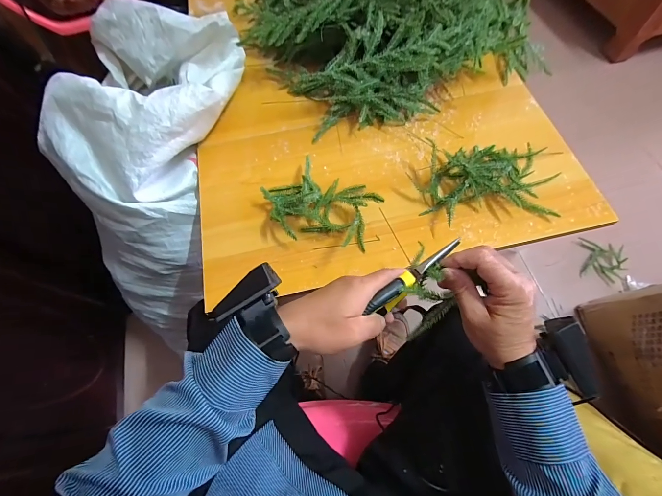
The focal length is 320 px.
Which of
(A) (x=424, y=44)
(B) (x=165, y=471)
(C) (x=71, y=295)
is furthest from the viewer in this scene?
(C) (x=71, y=295)

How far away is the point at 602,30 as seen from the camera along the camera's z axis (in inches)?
51.04

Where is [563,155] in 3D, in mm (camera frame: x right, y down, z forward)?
(372, -148, 510)

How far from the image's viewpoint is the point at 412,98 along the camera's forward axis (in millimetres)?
532

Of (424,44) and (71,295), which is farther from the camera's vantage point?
(71,295)

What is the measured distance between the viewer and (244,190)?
0.50m

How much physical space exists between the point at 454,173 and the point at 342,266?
9.09 inches

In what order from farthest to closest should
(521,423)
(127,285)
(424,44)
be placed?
1. (127,285)
2. (424,44)
3. (521,423)

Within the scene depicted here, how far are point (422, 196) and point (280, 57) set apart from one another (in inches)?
15.83

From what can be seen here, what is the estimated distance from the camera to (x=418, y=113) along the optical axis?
1.804 ft

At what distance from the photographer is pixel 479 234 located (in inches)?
18.01

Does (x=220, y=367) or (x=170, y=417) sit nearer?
(x=170, y=417)

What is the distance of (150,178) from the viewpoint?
48.4cm

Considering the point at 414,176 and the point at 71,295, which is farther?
the point at 71,295

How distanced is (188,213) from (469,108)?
0.51 metres

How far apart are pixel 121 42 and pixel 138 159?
377mm

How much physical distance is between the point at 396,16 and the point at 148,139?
1.362ft

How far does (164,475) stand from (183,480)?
0.060 feet

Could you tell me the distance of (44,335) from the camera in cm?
67.7

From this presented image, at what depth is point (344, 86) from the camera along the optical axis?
547 millimetres

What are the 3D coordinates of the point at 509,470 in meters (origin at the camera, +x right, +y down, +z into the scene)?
(0.175, 0.218, 0.311)

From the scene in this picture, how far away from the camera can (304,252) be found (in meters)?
0.46

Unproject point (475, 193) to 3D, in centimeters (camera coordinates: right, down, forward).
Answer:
(21.1, -7.9, 46.5)
